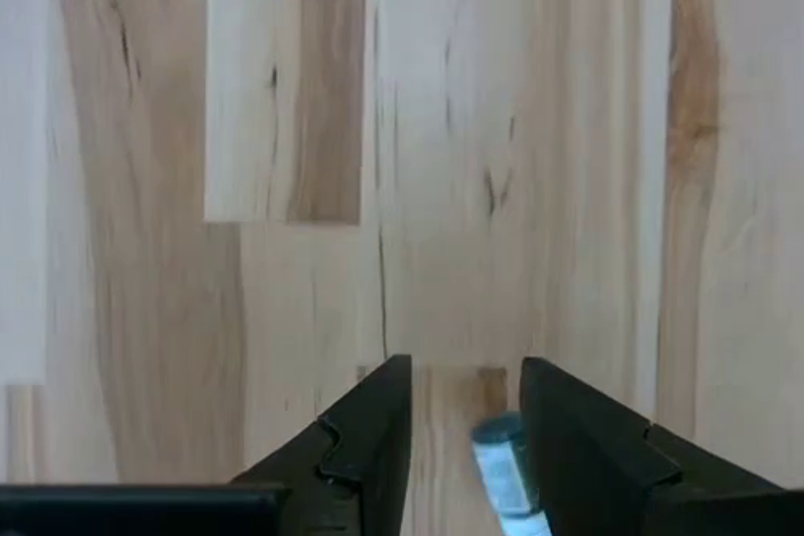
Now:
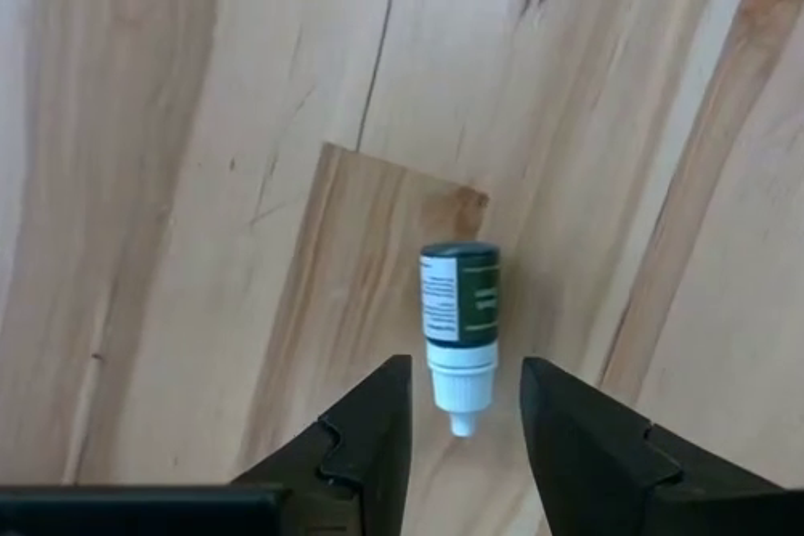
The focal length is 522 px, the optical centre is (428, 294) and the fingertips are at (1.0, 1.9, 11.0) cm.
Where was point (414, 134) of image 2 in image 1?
[429, 337]
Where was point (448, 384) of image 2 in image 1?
out of view
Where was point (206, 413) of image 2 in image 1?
out of view
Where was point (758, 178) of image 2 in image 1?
[732, 287]
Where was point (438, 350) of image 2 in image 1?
[512, 523]
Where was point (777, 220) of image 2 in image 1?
[762, 315]
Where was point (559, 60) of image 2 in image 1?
[532, 240]
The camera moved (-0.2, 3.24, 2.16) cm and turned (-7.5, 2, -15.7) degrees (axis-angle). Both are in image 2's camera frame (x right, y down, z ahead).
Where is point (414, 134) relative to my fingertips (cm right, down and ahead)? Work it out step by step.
Same point in image 1: (429, 337)
Lens distortion: small
With the camera's turn undone = (429, 337) rotated by (7.5, -2, 15.7) degrees = (409, 266)
Shift in y = 266 - 134 = 132 px
Pixels from centre = 266 - 294 = -28 px
Depth = (focal length * move down - pixels from centre * move ahead) / shift = (522 * 3.24 - (-28) * 2.16) / 132 = (1691.28 - (-60.48)) / 132 = 1751.76 / 132 = 13.3 cm
Right of the camera = (x - centre x) * depth / focal length = (414 - 428) * 13.3 / 522 = -0.4 cm
Down from the camera = (y - centre y) * depth / focal length = (134 - 294) * 13.3 / 522 = -4.1 cm
Offset = (right, down, depth) - fingertips = (-0.4, -4.1, 13.3) - (1.0, 1.9, 11.0) = (-1.4, -6.0, 2.3) cm
Is that point where the fingertips would close? no
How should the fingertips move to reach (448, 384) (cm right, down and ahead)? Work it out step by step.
Same point in image 1: out of view, so can't triangulate
Estimated depth ~ 12.2 cm
Right of the camera = (x - centre x) * depth / focal length = (448 - 428) * 12.2 / 522 = 0.5 cm
Down from the camera = (y - centre y) * depth / focal length = (384 - 294) * 12.2 / 522 = 2.1 cm
Offset = (right, down, depth) - fingertips = (0.5, 2.1, 12.2) - (1.0, 1.9, 11.0) = (-0.5, 0.2, 1.2) cm
Is that point where the fingertips would close? maybe
